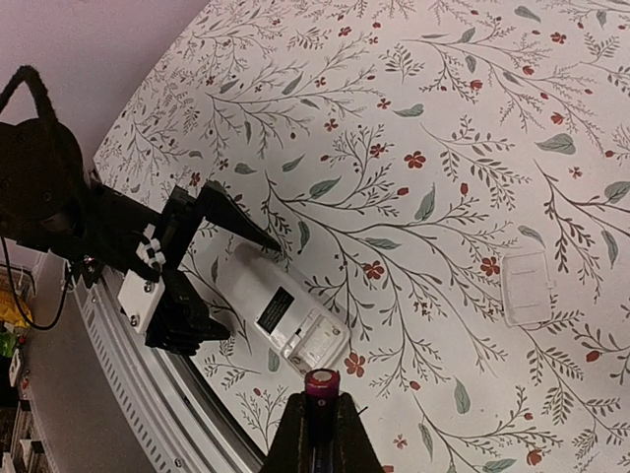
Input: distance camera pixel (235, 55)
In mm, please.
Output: ~424 millimetres
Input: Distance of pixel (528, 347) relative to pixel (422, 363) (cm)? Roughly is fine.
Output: ~8 centimetres
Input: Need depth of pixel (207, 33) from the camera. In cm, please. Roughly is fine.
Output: ~49 centimetres
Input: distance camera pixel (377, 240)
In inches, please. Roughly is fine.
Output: ~10 inches
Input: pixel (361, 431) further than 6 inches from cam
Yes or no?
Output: no
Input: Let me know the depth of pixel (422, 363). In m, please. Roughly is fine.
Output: ~0.22 metres
